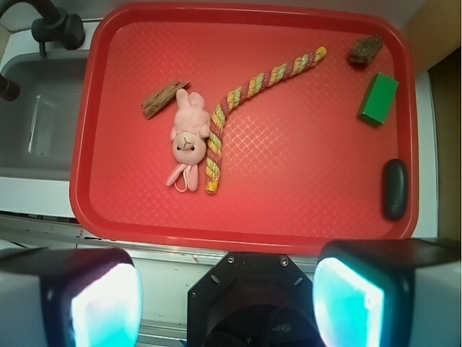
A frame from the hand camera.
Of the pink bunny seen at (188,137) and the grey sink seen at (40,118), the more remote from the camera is the grey sink.
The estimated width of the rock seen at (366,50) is 1.2 inches.
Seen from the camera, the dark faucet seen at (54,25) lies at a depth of 10.8 inches.
